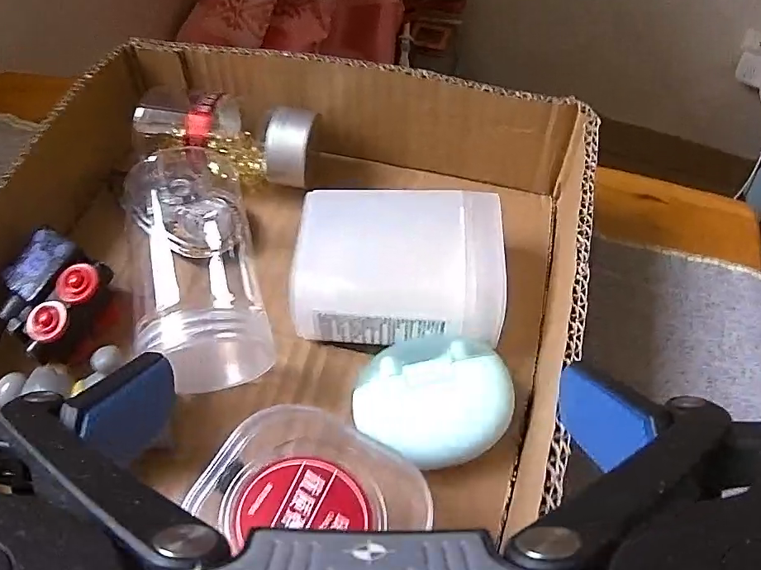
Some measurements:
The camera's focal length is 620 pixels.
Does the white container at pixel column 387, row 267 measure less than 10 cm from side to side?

yes

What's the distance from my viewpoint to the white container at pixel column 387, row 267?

Roughly 22.9 cm.

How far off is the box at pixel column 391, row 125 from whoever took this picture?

It's roughly 30.6 cm from the lens.

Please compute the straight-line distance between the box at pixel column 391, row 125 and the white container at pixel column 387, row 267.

Approximately 10.1 cm.

